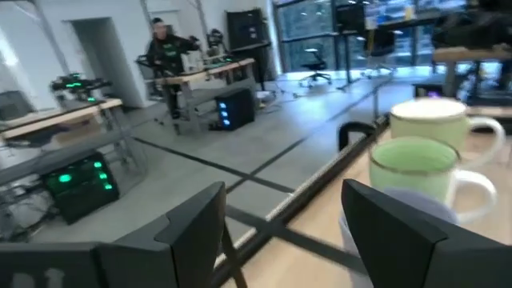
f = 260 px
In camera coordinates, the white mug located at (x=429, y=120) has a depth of 0.311 m.
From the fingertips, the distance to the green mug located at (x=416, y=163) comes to 0.222 m.
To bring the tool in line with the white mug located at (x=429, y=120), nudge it right.
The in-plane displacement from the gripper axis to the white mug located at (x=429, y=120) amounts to 0.195 m to the right and 0.021 m down.
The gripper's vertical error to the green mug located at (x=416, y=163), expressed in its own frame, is 0.053 m down.
